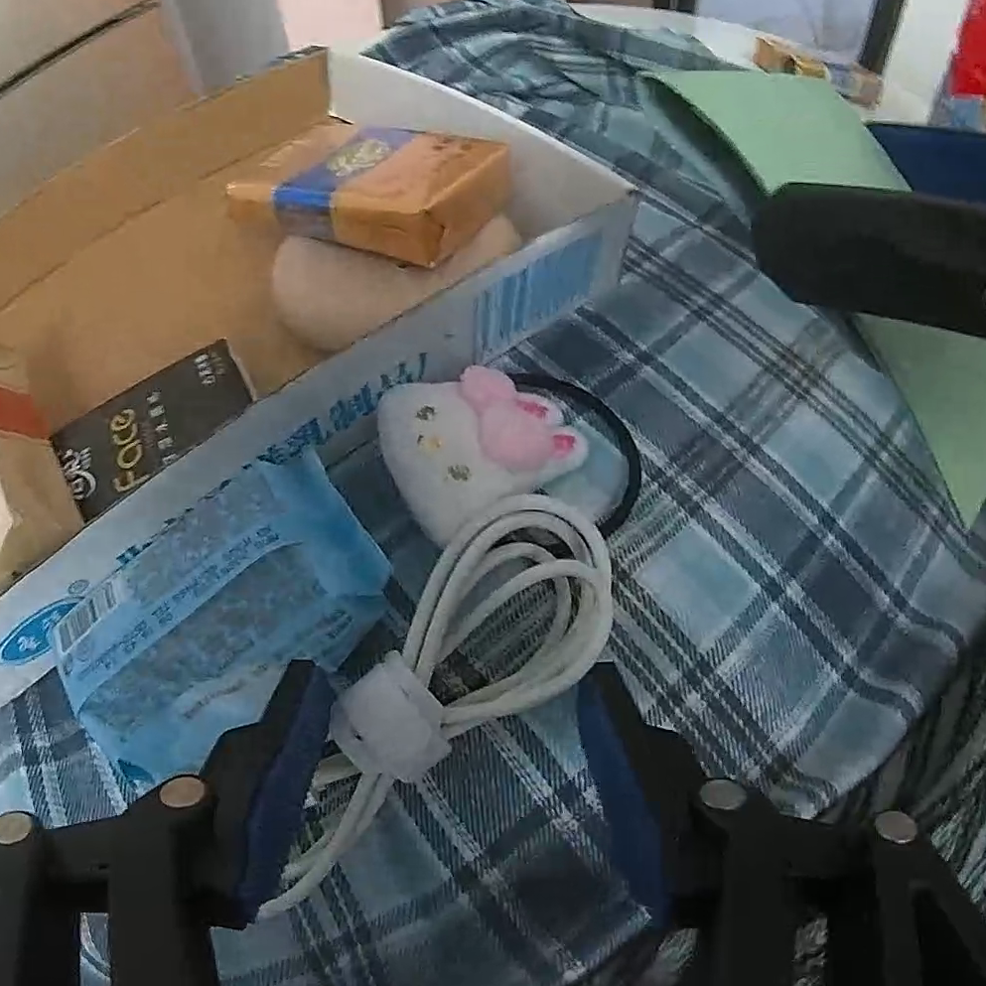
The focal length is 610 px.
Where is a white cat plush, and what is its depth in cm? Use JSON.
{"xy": [473, 442], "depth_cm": 13.1}
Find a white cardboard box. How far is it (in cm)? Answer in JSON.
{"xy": [119, 235], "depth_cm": 21.9}
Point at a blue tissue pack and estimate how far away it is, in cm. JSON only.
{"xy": [175, 652], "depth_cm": 11.4}
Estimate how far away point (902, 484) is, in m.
0.15
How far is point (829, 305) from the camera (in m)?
0.07
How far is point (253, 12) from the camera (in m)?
0.85
